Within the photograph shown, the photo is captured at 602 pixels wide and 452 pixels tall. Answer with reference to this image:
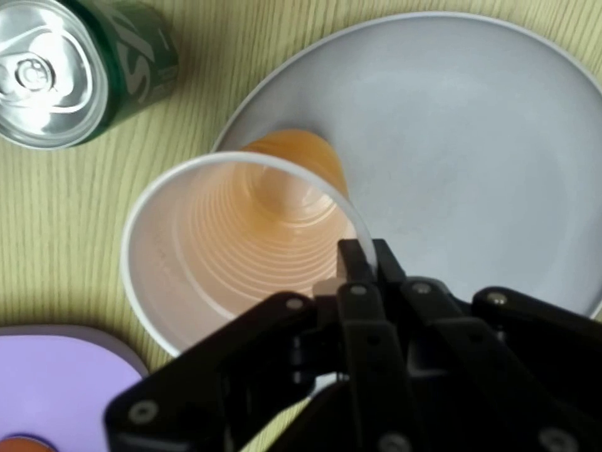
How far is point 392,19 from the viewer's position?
251 millimetres

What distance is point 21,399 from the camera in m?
0.343

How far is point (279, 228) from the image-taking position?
259mm

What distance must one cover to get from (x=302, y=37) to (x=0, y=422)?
36.3cm

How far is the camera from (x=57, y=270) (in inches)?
12.03

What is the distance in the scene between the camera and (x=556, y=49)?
257 mm

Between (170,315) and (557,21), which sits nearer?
(170,315)

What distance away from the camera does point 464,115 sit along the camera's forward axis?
0.270 meters

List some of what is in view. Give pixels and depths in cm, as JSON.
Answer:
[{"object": "orange cup", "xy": [245, 245], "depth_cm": 23.1}]

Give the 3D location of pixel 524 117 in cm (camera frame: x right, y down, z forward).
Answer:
(12.8, -6.2, 27.0)

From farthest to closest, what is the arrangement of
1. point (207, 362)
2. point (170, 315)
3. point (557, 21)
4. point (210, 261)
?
point (557, 21) → point (210, 261) → point (170, 315) → point (207, 362)

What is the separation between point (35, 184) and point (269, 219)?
0.502 feet

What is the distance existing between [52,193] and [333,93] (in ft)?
0.608

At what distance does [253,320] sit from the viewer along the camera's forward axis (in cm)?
11.4

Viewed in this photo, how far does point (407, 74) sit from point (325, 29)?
0.052 m

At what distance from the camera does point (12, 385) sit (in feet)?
1.108

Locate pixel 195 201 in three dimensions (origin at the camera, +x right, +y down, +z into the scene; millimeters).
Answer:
(-46, -11, 198)

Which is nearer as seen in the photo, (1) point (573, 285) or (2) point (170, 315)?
(2) point (170, 315)
